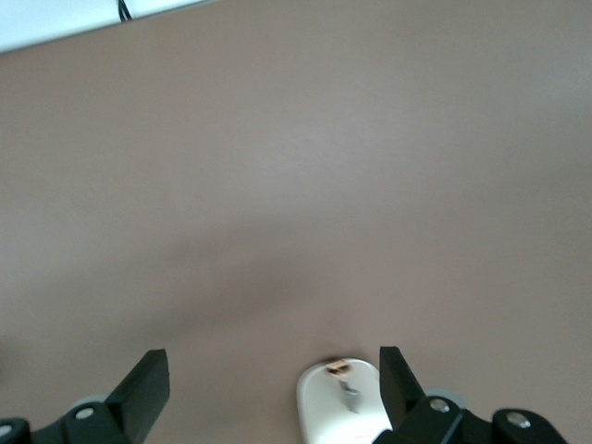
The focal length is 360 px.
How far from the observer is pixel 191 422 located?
1.984 feet

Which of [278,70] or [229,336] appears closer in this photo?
[278,70]

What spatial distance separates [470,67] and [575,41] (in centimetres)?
17.9

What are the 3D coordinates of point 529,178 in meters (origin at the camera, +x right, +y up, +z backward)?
(0.388, 0.076, -0.596)

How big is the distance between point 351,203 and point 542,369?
1.510 ft

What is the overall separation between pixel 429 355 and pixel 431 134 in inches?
14.82

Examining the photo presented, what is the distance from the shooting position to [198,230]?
573 millimetres

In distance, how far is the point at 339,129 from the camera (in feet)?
1.87

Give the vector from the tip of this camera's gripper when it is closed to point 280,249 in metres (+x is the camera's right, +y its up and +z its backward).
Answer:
(-0.018, 0.018, -0.420)

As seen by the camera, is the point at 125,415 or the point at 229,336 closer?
the point at 125,415

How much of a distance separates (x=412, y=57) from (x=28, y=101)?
0.60 metres

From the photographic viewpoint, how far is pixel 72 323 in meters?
0.58

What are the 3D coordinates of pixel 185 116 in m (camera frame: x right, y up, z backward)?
(-0.175, 0.167, -0.554)

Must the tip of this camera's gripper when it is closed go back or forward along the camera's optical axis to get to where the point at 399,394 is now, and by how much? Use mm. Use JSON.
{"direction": "back", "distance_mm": 45}

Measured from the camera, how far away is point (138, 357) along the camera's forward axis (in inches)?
23.15

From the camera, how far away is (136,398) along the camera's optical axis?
4.70 inches

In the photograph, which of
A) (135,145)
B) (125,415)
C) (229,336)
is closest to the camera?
(125,415)

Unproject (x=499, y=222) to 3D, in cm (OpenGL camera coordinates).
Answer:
(33.9, 0.2, -60.1)

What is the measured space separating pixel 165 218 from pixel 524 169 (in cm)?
59.7

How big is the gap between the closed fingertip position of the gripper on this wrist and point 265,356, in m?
0.47

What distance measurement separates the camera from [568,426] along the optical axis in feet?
2.13

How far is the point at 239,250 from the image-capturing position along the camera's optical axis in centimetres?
58.0

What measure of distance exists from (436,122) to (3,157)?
68.0 cm

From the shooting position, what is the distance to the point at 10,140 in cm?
54.2

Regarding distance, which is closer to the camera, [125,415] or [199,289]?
[125,415]

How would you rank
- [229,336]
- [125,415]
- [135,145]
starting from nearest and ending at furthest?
[125,415] < [135,145] < [229,336]

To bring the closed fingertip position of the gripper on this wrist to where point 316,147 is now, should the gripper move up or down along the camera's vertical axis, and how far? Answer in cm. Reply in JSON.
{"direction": "up", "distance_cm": 18.1}
